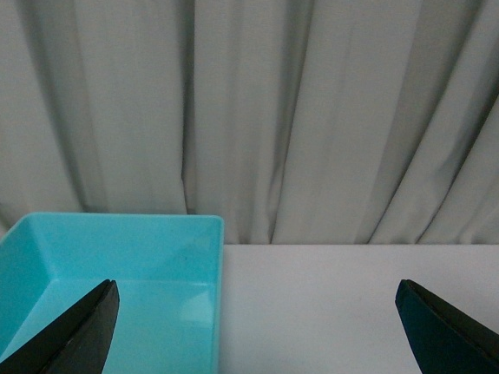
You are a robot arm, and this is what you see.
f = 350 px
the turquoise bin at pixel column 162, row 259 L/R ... left
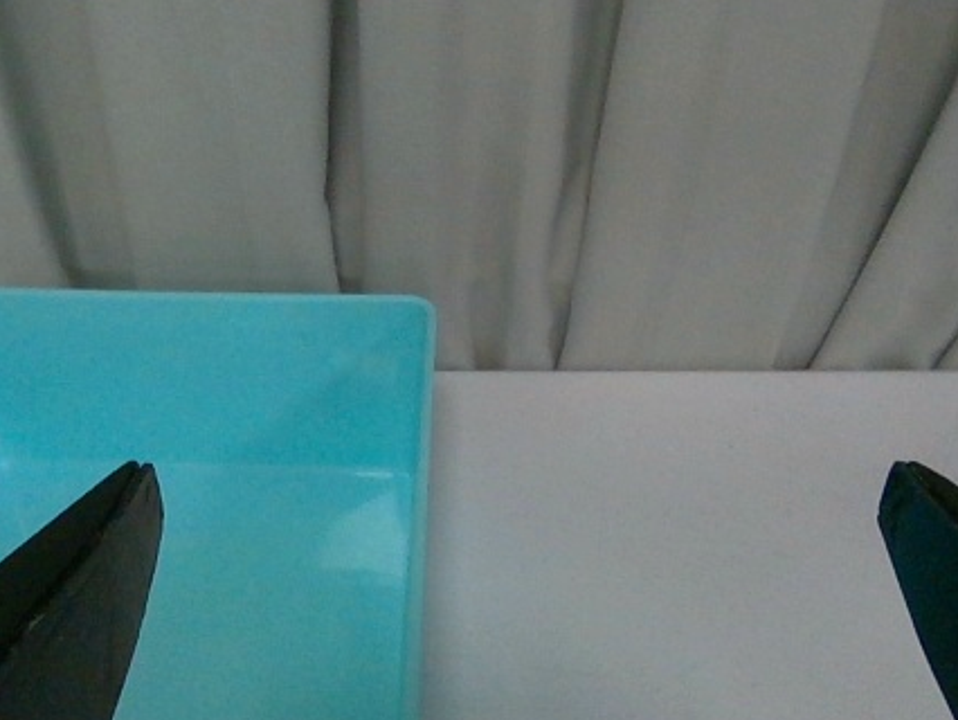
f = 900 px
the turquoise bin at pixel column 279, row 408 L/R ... left
